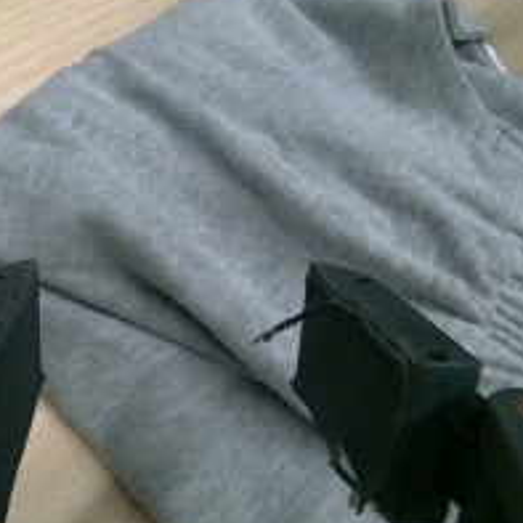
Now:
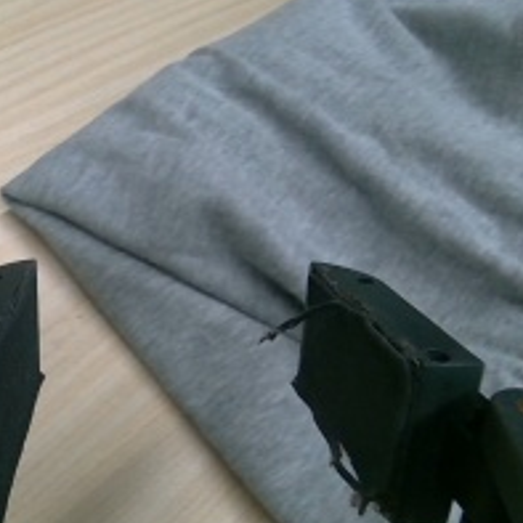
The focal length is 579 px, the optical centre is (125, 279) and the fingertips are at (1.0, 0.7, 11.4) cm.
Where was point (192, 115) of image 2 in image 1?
[79, 122]
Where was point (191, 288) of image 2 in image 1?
[80, 305]
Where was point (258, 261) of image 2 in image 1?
[144, 273]
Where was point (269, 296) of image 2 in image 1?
[161, 307]
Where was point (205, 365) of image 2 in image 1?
[98, 384]
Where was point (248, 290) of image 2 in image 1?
[138, 303]
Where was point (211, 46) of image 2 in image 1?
[103, 47]
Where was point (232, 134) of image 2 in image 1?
[121, 139]
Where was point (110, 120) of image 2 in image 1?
out of view
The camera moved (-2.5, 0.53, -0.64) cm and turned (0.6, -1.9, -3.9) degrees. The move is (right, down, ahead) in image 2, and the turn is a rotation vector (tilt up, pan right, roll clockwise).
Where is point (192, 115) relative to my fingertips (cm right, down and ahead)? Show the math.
Match in image 1: (79, 122)
Lens distortion: small
Corrected for the turn = (79, 122) rotated by (-0.6, 1.9, 3.9) degrees = (109, 127)
Parallax in x = 109 - 192 = -83 px
Pixels from centre = 109 - 125 = -16 px
Depth = (focal length * move right - pixels from centre * move ahead) / parallax = (579 * (-2.5) - (-16) * (-0.64)) / (-83) = (-1447.5 - 10.24) / (-83) = -1457.74 / (-83) = 17.6 cm
Right of the camera = (x - centre x) * depth / focal length = (192 - 125) * 17.6 / 579 = 2.0 cm
Down from the camera = (y - centre y) * depth / focal length = (115 - 279) * 17.6 / 579 = -5.0 cm
Offset = (right, down, depth) - fingertips = (2.0, -5.0, 17.6) - (1.0, 0.7, 11.4) = (1.0, -5.7, 6.2) cm
Between the fingers? no
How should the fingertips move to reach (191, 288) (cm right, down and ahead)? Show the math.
Match in image 1: (80, 305)
Lens distortion: small
Corrected for the turn = (80, 305) rotated by (-0.6, 1.9, 3.9) degrees = (97, 309)
Parallax in x = 97 - 191 = -94 px
Pixels from centre = 97 - 125 = -28 px
Depth = (focal length * move right - pixels from centre * move ahead) / parallax = (579 * (-2.5) - (-28) * (-0.64)) / (-94) = (-1447.5 - 17.92) / (-94) = -1465.42 / (-94) = 15.6 cm
Right of the camera = (x - centre x) * depth / focal length = (191 - 125) * 15.6 / 579 = 1.8 cm
Down from the camera = (y - centre y) * depth / focal length = (288 - 279) * 15.6 / 579 = 0.2 cm
Offset = (right, down, depth) - fingertips = (1.8, 0.2, 15.6) - (1.0, 0.7, 11.4) = (0.8, -0.5, 4.2) cm
Between the fingers? no
